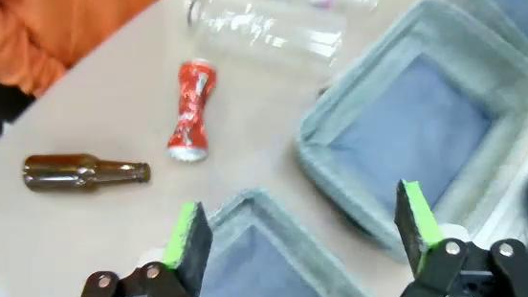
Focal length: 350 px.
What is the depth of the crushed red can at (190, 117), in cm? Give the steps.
True size ~ 13.0 cm
Edges: (185, 161), (198, 60)
Size in pixels = sqrt((198 - 185)**2 + (161 - 60)**2) = 102 px
Depth = focal length * true size / size in pixels = 350 * 13.0 / 102 = 44.6 cm
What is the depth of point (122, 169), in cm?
40.1
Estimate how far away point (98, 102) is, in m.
0.47
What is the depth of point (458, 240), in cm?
9.5
